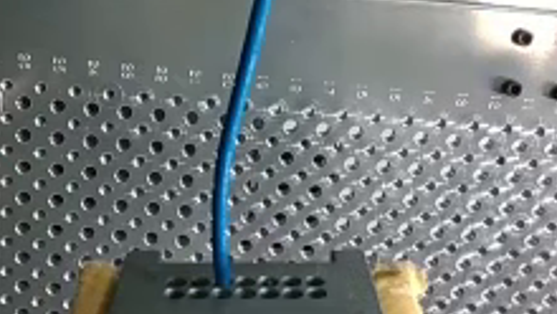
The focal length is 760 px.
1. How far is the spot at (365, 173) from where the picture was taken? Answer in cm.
47.2
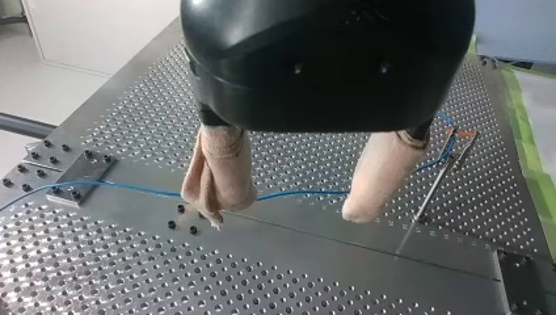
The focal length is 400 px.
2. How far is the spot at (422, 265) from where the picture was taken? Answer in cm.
53.7
